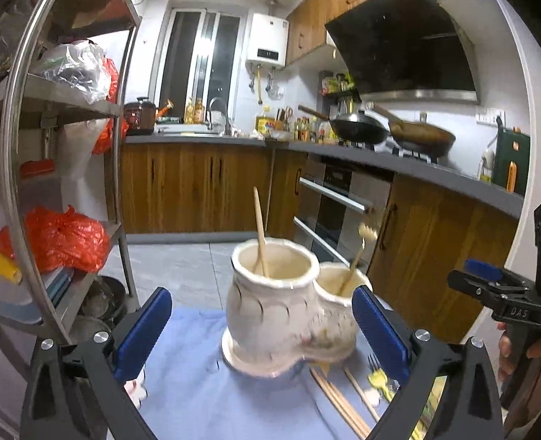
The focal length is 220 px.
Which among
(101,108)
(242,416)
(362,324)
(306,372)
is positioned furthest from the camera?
(101,108)

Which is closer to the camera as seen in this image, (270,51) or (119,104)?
(119,104)

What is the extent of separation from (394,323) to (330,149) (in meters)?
0.88

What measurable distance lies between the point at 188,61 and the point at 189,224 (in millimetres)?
1567

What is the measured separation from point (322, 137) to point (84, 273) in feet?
5.69

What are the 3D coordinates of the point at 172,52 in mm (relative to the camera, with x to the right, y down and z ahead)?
(-909, -1621, 1533)

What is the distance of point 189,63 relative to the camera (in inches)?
64.80

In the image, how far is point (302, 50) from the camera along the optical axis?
4.515ft

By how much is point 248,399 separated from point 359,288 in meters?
0.20

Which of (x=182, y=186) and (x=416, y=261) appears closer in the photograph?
(x=416, y=261)

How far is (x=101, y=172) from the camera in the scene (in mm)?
1149

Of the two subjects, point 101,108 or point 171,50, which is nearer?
point 101,108

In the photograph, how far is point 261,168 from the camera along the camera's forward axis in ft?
5.06

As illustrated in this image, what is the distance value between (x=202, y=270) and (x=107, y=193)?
866 millimetres

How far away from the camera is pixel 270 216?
1.63 meters

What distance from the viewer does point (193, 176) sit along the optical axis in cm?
141.3

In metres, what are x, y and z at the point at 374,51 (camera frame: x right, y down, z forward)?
(0.610, -0.974, 0.907)

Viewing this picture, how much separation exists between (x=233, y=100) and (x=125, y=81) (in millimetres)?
1461

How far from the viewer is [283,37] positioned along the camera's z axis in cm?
154.7

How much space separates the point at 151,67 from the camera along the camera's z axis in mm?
1347

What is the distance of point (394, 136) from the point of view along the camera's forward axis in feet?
2.59

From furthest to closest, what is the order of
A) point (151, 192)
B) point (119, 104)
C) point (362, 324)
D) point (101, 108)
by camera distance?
point (151, 192), point (119, 104), point (101, 108), point (362, 324)

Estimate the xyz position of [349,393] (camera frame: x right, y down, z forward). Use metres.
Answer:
(0.101, 0.212, 0.202)
